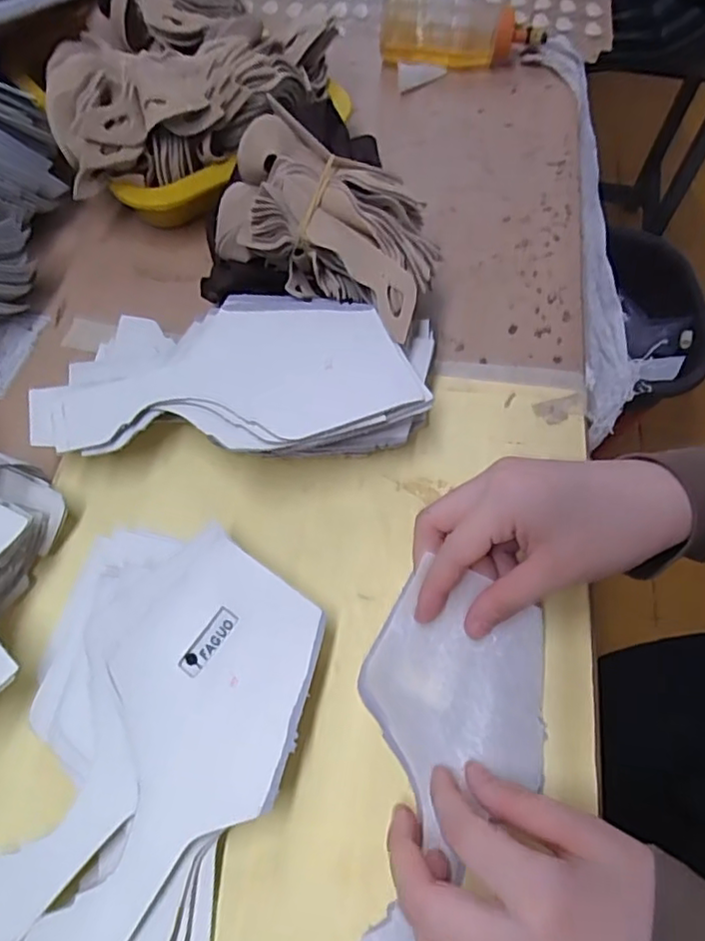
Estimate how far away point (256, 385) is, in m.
0.341
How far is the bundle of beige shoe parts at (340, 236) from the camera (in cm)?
38.3
